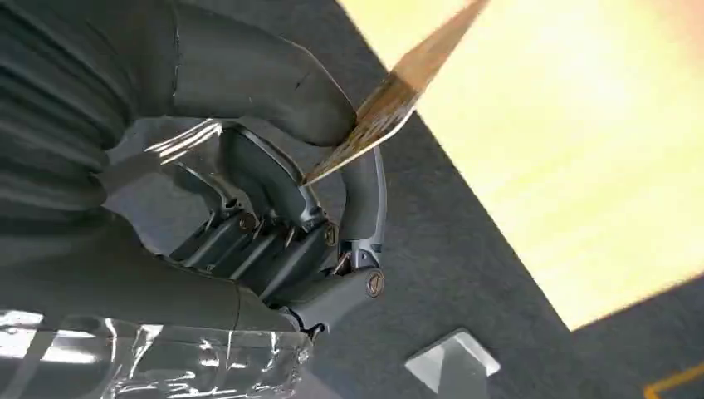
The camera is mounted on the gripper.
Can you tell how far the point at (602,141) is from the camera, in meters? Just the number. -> 0.443
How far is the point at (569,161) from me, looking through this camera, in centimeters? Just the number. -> 45.7
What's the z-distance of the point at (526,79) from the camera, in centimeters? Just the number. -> 40.7
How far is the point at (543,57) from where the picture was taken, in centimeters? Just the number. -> 39.5
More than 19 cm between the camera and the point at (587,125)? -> yes
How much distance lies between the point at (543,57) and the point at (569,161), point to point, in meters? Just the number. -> 0.141
